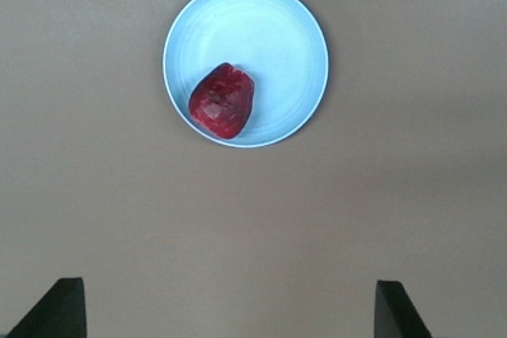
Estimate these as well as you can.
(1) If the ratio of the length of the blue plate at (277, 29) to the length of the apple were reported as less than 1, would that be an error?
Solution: yes
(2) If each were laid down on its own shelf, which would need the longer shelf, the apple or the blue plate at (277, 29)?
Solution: the blue plate
